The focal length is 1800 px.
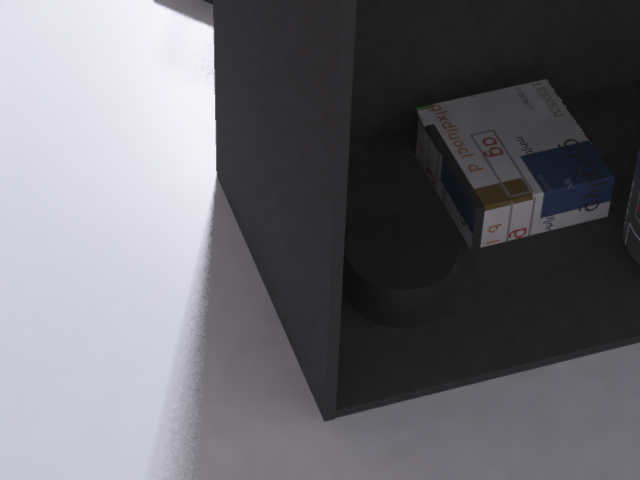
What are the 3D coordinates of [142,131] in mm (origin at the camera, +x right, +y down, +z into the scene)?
(-91, -55, 921)

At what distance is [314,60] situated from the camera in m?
0.678

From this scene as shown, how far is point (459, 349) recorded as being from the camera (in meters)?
0.814

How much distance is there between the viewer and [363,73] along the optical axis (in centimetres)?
88.4

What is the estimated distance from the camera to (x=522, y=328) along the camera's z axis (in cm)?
82.5

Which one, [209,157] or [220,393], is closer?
[220,393]

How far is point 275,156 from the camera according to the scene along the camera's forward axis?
0.771 meters

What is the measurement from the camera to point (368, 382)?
2.622 ft

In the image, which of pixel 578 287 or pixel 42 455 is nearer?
pixel 42 455

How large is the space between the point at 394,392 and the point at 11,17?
0.335 metres

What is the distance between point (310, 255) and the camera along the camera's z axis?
749 mm

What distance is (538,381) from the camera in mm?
809

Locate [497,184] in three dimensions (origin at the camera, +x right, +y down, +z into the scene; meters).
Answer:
(0.084, -0.026, 0.852)

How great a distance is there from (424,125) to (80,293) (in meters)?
0.186

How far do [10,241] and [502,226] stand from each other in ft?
0.771

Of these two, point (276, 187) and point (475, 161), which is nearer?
point (276, 187)

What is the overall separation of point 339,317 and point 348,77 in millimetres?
129
